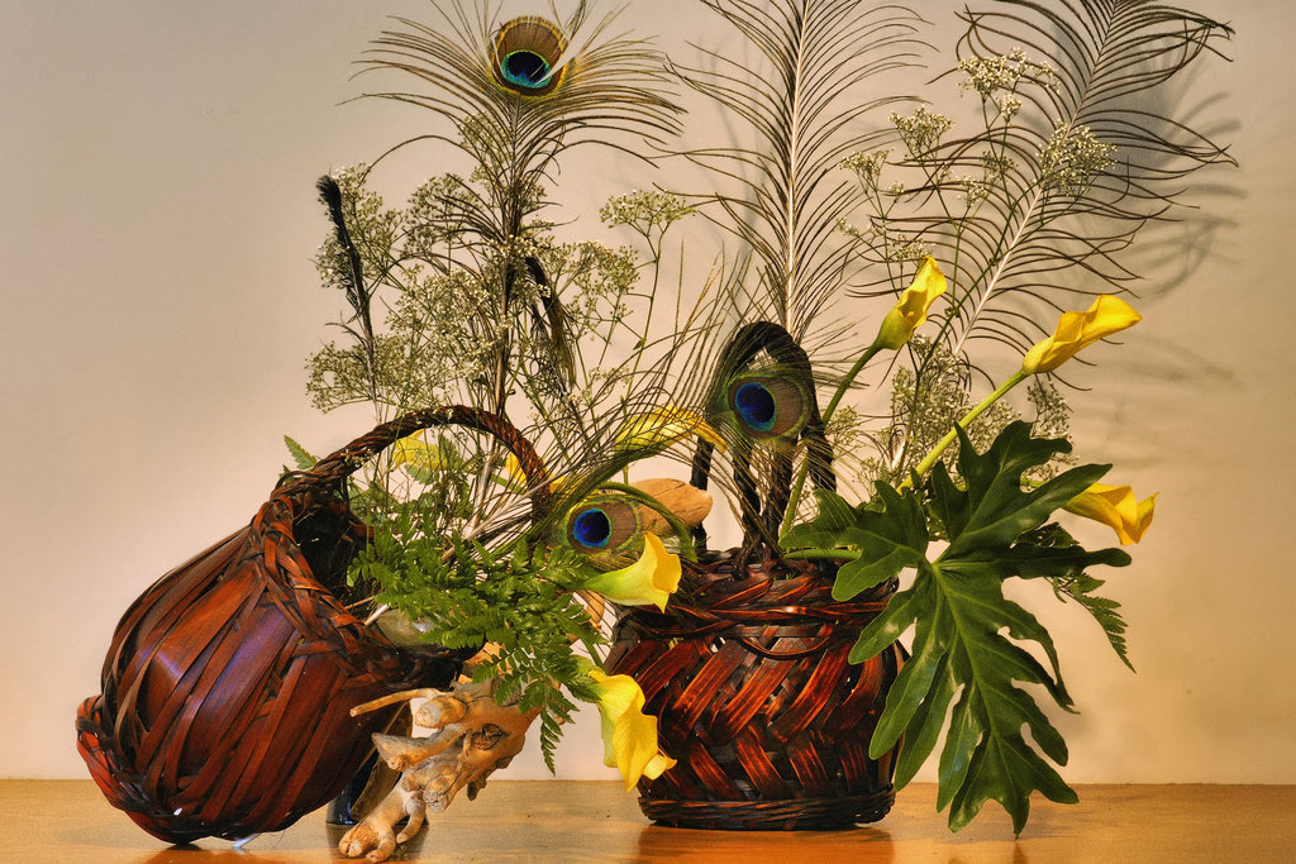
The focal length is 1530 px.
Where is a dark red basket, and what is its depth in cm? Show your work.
Pixel: (761, 655)
Edges: (761, 321), (765, 826)
Apparent size = sqrt((765 - 761)^2 + (826 - 321)^2) = 505 px
Actual size ≈ 36.2 cm
Distance = focal length * actual size / apparent size = 1530 * 36.2 / 505 = 109.7 cm
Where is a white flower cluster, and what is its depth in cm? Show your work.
Pixel: (1005, 76)
Edges: (959, 84), (1057, 75)
Apparent size = sqrt((1057 - 959)^2 + (84 - 75)^2) = 98 px
Actual size ≈ 7.7 cm
Distance = focal length * actual size / apparent size = 1530 * 7.7 / 98 = 120.2 cm
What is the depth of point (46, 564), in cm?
148.1
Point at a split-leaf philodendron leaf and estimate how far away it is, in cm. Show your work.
Pixel: (970, 616)
Edges: (962, 434), (977, 811)
Apparent size = sqrt((977 - 962)^2 + (811 - 434)^2) = 377 px
Actual size ≈ 24.4 cm
Distance = focal length * actual size / apparent size = 1530 * 24.4 / 377 = 99.0 cm
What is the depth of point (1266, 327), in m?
1.531
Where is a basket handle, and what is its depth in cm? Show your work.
Pixel: (414, 424)
Edges: (281, 481), (533, 447)
Apparent size = sqrt((533 - 281)^2 + (481 - 447)^2) = 254 px
Actual size ≈ 18.0 cm
Distance = focal length * actual size / apparent size = 1530 * 18.0 / 254 = 108.4 cm
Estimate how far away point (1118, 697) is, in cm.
148.1
